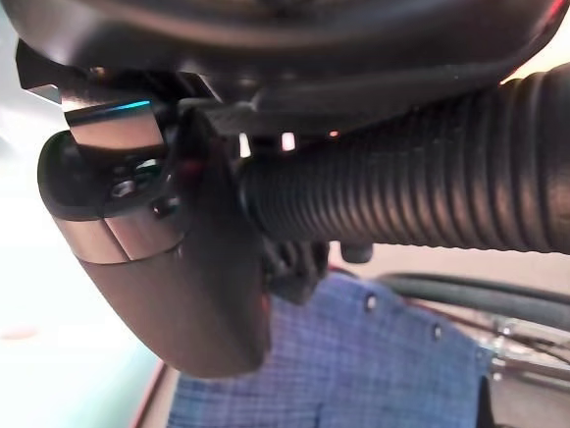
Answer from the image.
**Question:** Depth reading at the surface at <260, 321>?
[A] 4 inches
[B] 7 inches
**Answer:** A

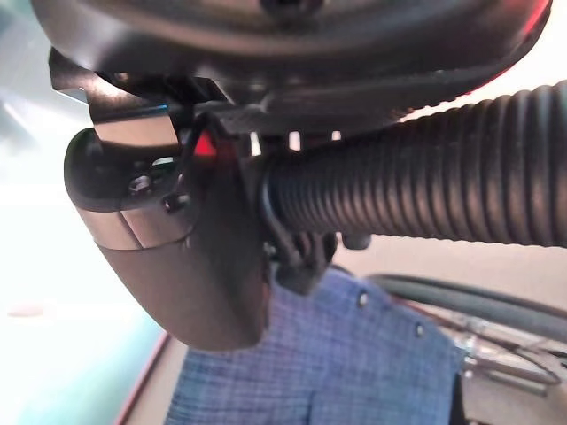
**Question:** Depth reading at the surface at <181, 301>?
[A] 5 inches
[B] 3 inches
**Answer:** B

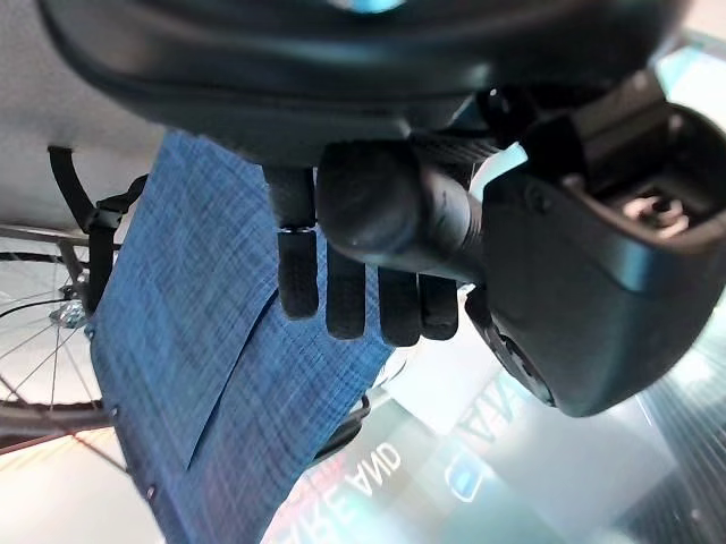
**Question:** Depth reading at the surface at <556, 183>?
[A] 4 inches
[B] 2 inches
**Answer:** B

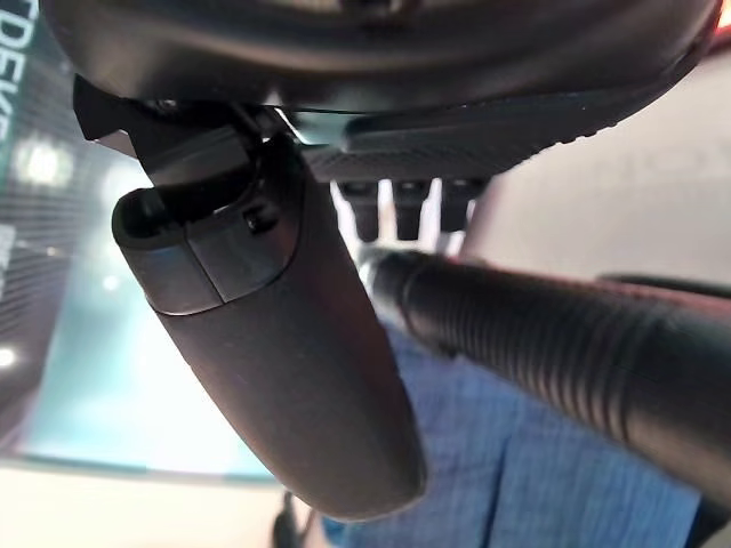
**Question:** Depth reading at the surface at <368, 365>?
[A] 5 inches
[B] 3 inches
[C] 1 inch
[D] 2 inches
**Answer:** B

